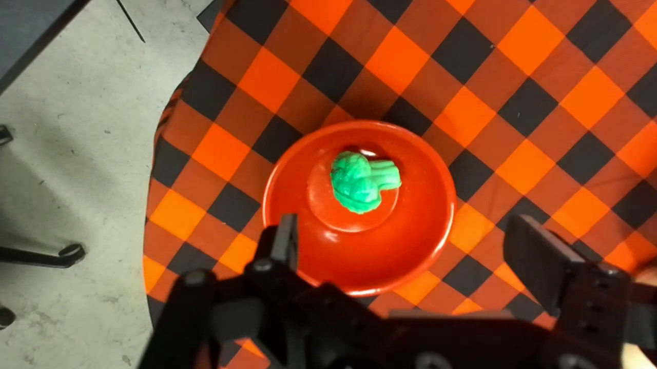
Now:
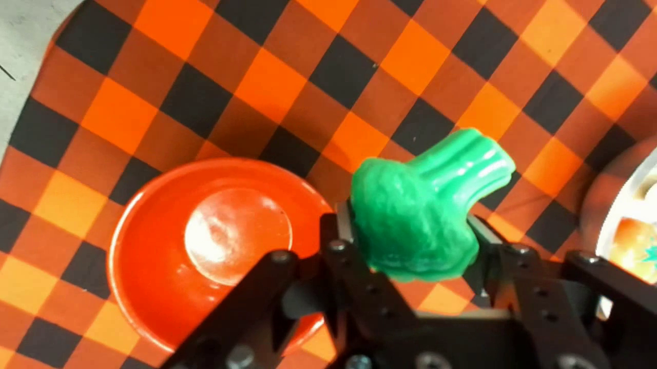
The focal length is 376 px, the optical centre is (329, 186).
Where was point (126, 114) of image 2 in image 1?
[274, 78]
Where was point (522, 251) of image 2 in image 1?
on the gripper
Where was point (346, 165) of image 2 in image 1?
[453, 133]
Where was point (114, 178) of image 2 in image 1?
[258, 132]
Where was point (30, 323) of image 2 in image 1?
[180, 246]
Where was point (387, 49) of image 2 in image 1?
[505, 32]
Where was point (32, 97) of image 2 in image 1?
[202, 60]
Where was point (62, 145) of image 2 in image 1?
[221, 102]
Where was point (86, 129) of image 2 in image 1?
[241, 90]
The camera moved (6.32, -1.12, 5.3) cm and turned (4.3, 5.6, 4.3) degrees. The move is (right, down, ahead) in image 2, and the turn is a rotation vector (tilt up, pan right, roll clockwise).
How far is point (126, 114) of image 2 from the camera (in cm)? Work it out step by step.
In image 1: (274, 78)
Lens distortion: small
Without the rotation = (274, 78) rotated by (-4.3, -5.6, -4.3) degrees = (230, 112)
Shift in x = 230 - 126 = 104 px
Pixels from centre = 230 - 329 = -99 px
Depth = (focal length · move right - pixels from centre · move ahead) / shift = (376 · 6.32 - (-99) · 5.3) / 104 = (2376.32 - (-524.7)) / 104 = 2901.02 / 104 = 27.9 cm
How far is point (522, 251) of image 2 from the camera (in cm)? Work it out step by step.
In image 1: it moves with the camera, so can't triangulate
Depth ≈ 12.5 cm
